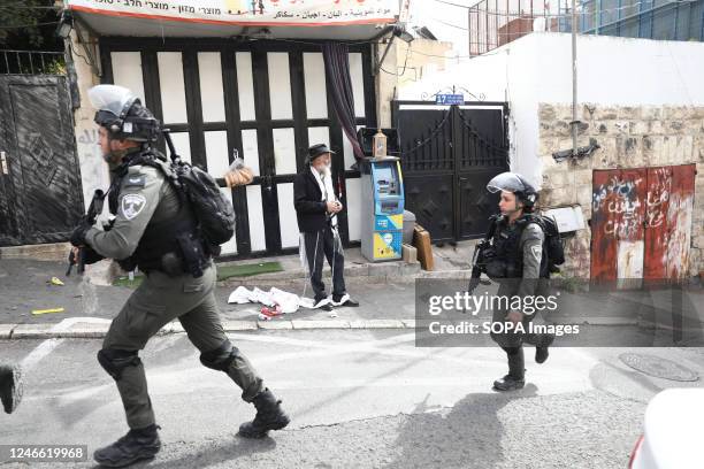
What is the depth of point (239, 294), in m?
6.508
